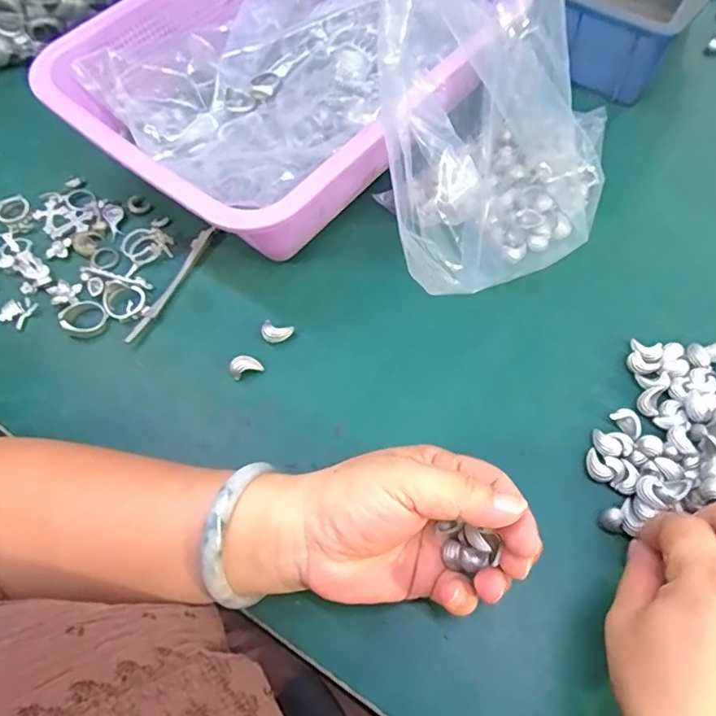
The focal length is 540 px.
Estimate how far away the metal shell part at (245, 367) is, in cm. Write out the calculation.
Edge pixels: (229, 373), (260, 362)
Physical size ≈ 2.0 cm
Apparent size = √((260 − 229)² + (373 − 362)²) = 33 px
Depth = focal length × physical size / apparent size = 540 × 2.0 / 33 = 32.7 cm
